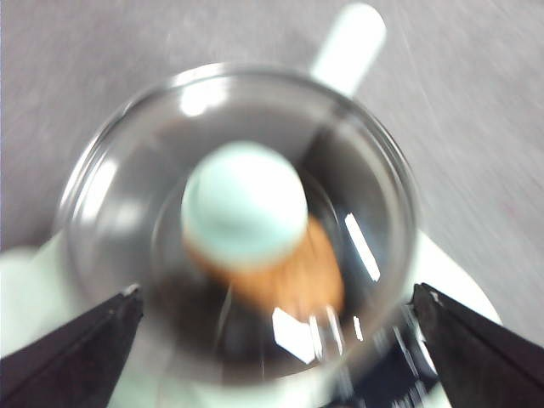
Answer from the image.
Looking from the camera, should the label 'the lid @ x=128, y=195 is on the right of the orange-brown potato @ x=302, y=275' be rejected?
yes

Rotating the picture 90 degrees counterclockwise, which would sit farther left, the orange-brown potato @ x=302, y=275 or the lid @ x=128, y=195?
the lid

